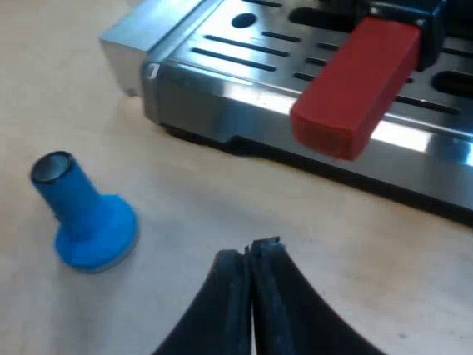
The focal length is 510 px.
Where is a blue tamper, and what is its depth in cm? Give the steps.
Pixel: (82, 217)
Edges: (67, 152), (108, 266)
Size in pixels = √((108 − 67)² + (266 − 152)²) = 121 px
True size ≈ 7.2 cm
Depth = focal length × true size ÷ size in pixels = 510 × 7.2 ÷ 121 = 30.3 cm
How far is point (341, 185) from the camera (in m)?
0.32
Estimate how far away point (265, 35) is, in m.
0.34
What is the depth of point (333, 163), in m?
0.29
